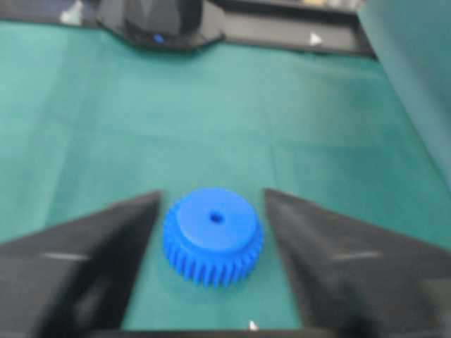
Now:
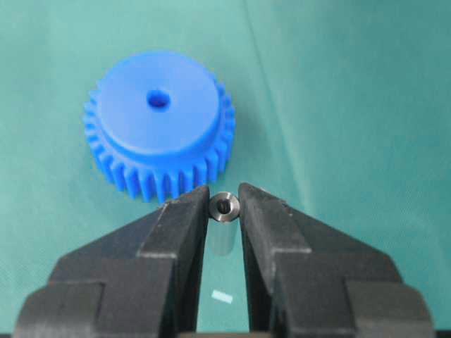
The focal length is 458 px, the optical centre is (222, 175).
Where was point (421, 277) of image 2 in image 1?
out of view
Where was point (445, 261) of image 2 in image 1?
out of view
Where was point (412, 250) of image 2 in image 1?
out of view
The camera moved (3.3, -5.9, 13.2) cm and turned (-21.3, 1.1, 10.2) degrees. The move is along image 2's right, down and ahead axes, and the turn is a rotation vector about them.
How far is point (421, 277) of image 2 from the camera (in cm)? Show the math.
Same point in image 1: out of view, so can't triangulate
Estimated depth ~ 26.1 cm
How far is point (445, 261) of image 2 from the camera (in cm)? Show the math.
Same point in image 1: out of view, so can't triangulate
Estimated depth ~ 26.6 cm
